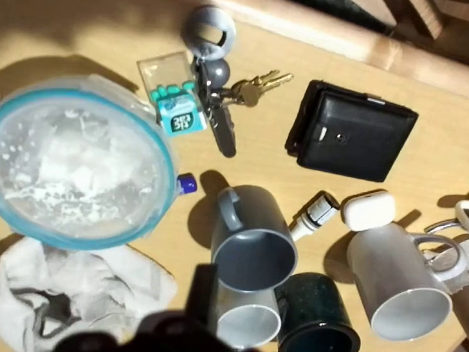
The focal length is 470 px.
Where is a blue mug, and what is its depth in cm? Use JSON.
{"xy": [319, 323], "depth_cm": 56.2}
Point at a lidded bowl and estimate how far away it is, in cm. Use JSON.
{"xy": [74, 168], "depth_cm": 39.6}
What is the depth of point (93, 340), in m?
0.11
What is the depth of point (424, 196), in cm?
56.9
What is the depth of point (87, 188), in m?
0.41
